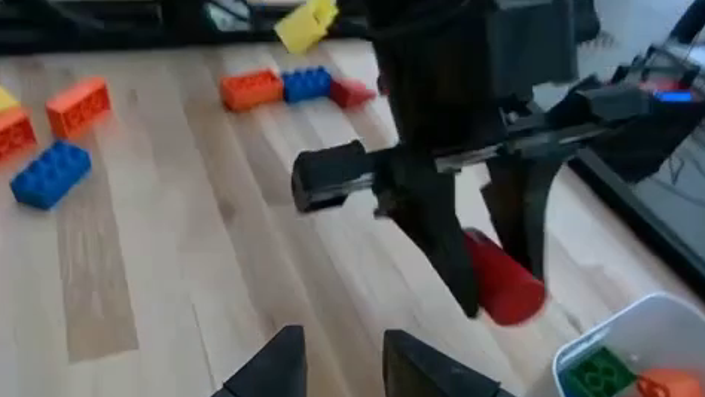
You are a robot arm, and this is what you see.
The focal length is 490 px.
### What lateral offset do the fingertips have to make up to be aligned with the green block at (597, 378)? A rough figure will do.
20 cm to the right, roughly.

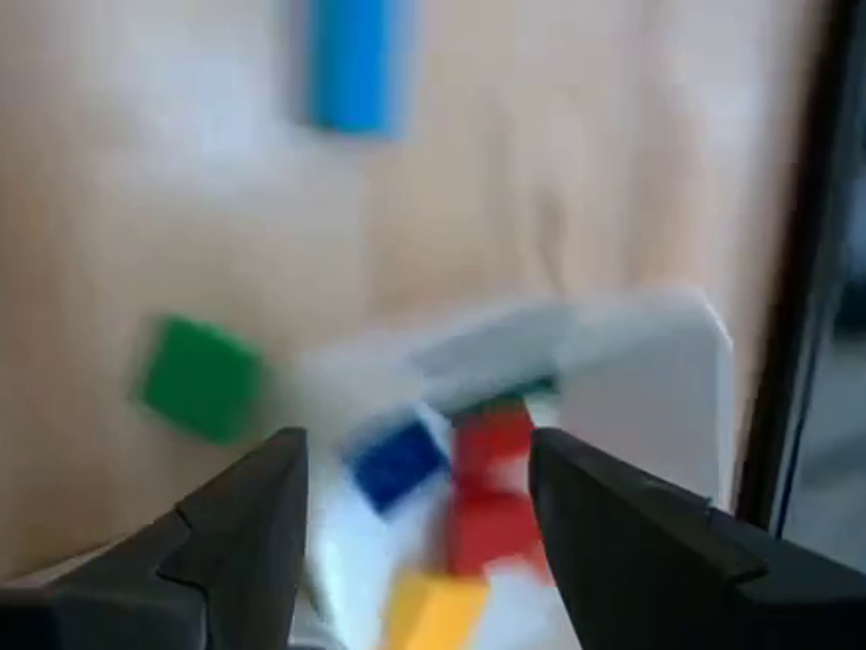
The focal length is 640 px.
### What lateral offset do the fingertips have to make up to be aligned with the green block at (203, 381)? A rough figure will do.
6 cm to the left, roughly.

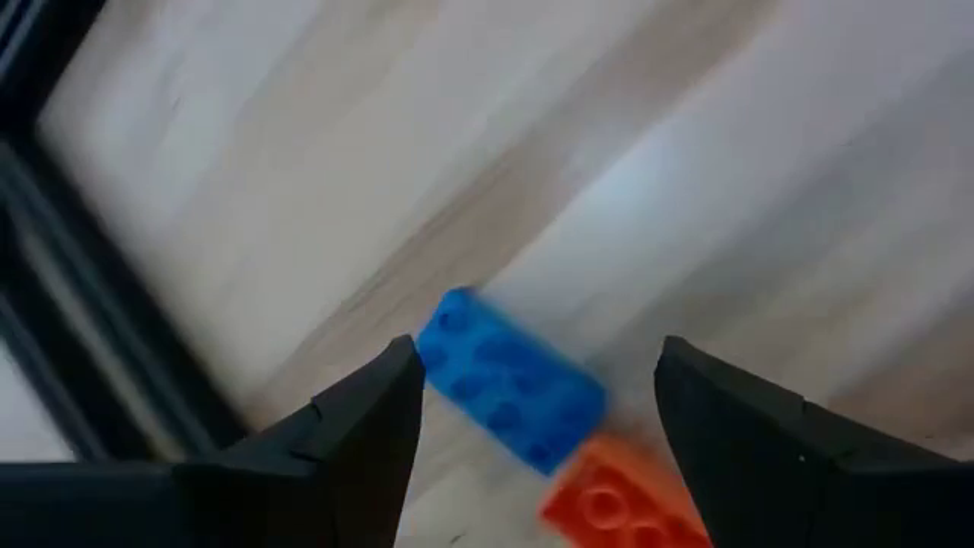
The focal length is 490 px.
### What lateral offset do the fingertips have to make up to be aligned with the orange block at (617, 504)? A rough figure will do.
3 cm to the right, roughly.

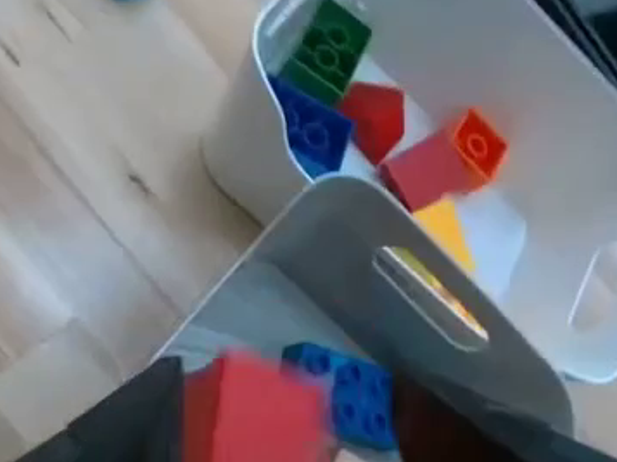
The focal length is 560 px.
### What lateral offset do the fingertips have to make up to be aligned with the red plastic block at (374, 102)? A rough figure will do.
5 cm to the right, roughly.

